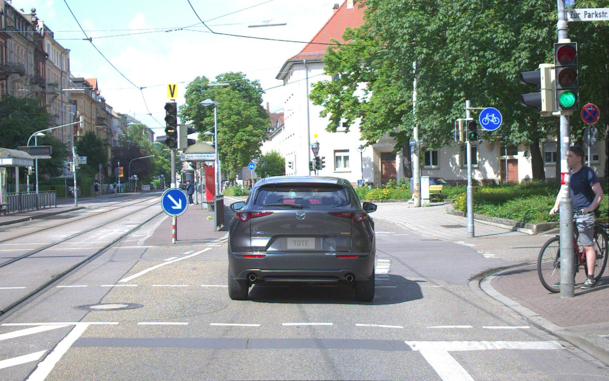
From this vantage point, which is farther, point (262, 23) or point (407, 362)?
point (262, 23)

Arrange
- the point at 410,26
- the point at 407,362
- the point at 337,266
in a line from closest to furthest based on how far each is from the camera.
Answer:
the point at 407,362 < the point at 337,266 < the point at 410,26

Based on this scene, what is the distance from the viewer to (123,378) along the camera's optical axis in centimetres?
817

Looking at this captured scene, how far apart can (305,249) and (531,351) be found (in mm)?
3477

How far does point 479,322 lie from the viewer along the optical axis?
11577 millimetres

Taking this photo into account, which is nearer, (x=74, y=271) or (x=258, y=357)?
(x=258, y=357)

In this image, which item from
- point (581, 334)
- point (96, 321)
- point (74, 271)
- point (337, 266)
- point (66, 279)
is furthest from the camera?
point (74, 271)

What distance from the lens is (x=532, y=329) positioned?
11.1 metres

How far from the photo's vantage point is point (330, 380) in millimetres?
8119

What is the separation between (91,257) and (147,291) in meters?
7.19

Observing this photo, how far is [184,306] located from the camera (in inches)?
492

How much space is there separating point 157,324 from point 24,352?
6.47 feet

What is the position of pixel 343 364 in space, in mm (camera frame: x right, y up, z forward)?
(333, -1433, 8809)

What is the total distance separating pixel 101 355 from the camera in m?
9.18

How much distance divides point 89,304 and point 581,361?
6137 millimetres

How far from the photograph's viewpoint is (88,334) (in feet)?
33.9

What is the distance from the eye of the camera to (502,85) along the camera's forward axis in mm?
33579

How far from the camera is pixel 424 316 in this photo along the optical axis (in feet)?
39.4

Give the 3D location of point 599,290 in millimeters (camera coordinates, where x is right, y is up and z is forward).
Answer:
(3780, -1303, 13810)

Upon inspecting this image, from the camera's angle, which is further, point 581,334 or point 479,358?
point 581,334

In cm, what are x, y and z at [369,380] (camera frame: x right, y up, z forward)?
(50, -144, 815)

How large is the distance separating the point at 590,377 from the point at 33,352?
4577 mm

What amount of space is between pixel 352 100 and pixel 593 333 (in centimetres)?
6296
